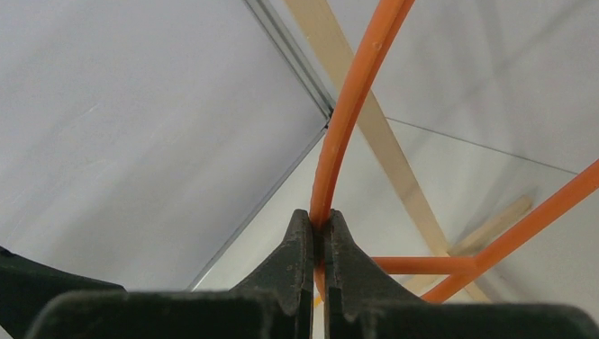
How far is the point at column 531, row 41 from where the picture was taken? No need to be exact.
Approx. 0.38 meters
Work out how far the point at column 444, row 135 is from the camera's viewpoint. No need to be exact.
Approx. 0.65 meters
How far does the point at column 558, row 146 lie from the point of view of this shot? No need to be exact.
Approx. 0.48 meters
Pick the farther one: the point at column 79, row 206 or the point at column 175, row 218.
The point at column 175, row 218
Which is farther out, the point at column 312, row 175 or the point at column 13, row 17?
The point at column 312, row 175
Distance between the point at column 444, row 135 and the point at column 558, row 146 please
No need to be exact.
Approx. 0.20 meters
